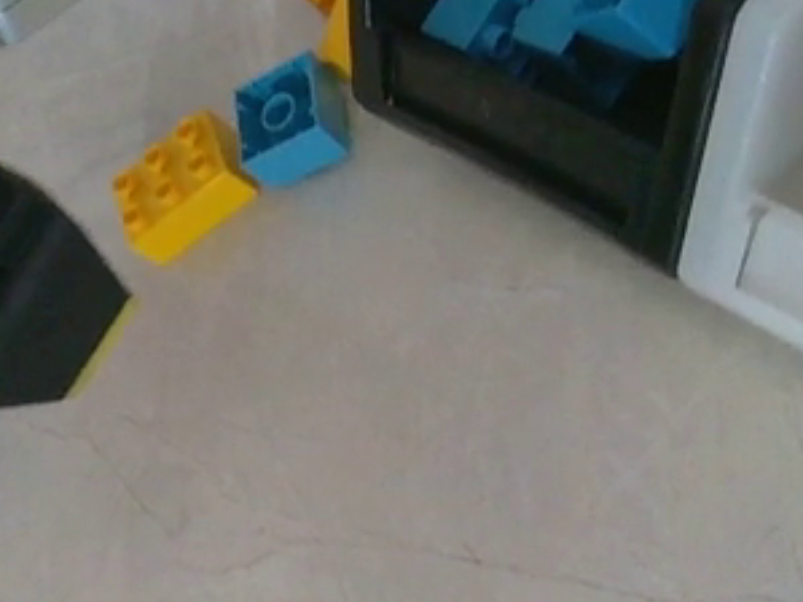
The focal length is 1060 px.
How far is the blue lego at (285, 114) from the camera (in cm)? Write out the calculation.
Physical span ≈ 3.9 cm
Edges: (266, 75), (316, 174)
Apparent span = √((316 - 266)² + (174 - 75)²) = 111 px
Depth = focal length × physical span / apparent span = 1060 × 3.9 / 111 = 37.2 cm
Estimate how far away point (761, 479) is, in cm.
25.8
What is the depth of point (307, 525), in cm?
33.3
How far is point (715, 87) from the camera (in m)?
0.22
